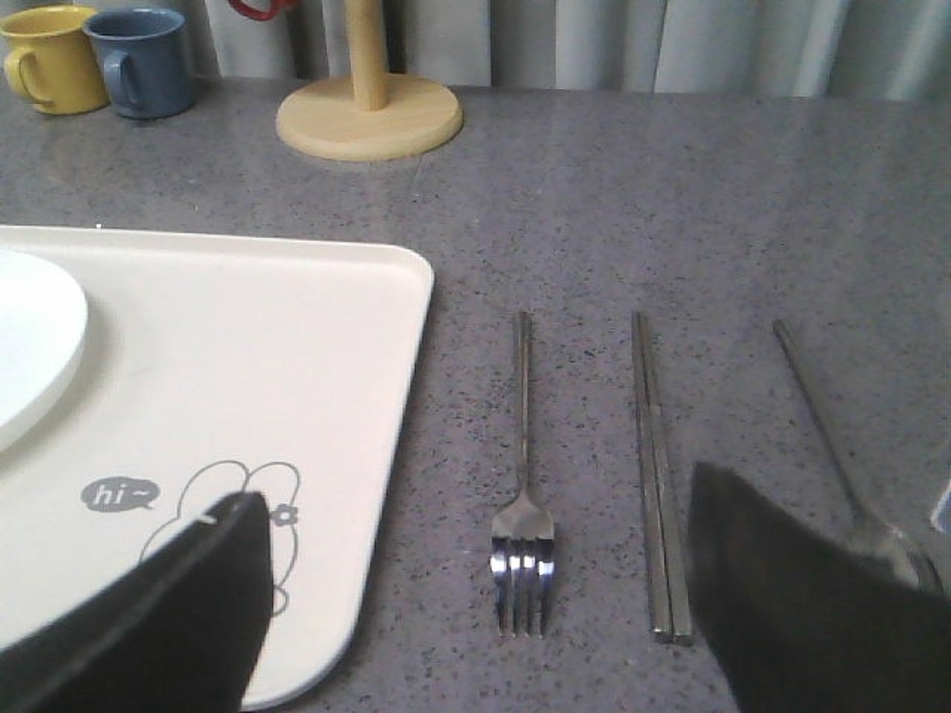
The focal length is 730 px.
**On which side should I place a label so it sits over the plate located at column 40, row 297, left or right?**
left

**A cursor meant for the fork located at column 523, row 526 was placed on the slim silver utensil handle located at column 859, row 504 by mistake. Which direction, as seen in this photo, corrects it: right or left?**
left

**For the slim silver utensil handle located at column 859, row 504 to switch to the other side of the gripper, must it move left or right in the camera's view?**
left

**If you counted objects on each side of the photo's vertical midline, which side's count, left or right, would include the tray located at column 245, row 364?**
left

